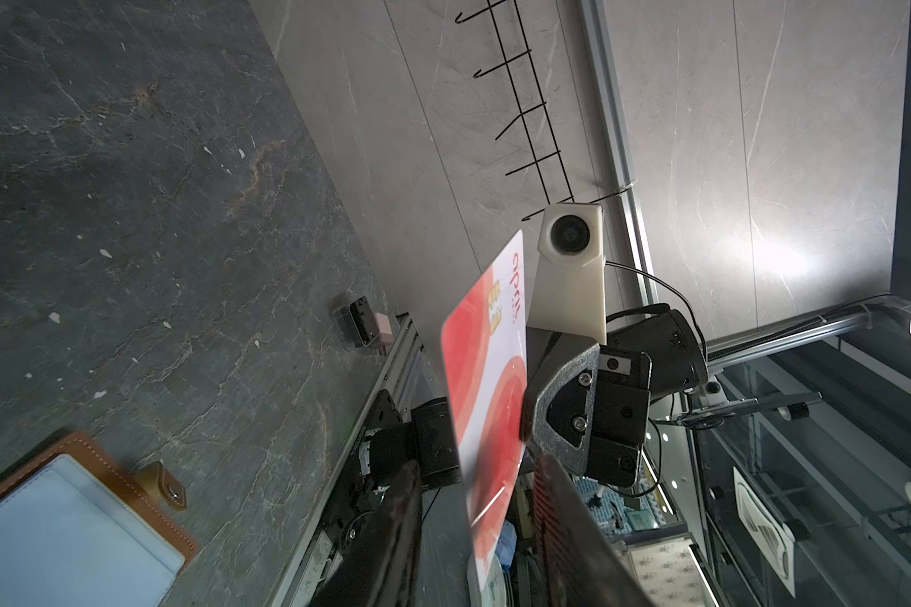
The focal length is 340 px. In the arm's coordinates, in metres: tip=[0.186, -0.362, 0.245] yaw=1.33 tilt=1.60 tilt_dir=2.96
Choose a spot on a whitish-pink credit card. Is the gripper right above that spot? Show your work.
Whitish-pink credit card: at (484, 332)
Going straight down, the gripper lands at: (478, 483)
Offset right in the image ~ -0.038 m
Offset up in the image ~ 0.005 m
Image right, in the arm's axes = (cos(yaw), sin(yaw)) = (cos(1.33), sin(1.33)) = (0.238, 0.971)
Image up, in the arm's axes = (-sin(yaw), cos(yaw)) = (-0.971, 0.238)
Move = offset right * image right + offset up * image up = -0.038 * (0.238, 0.971) + 0.005 * (-0.971, 0.238) = (-0.014, -0.036) m
Goal = tip + move = (0.186, -0.362) + (-0.014, -0.036) = (0.172, -0.398) m
Length of the move = sqrt((-0.014)**2 + (-0.036)**2) = 0.039 m
Lined up (within 0.02 m)? 0.039 >= 0.02, so no
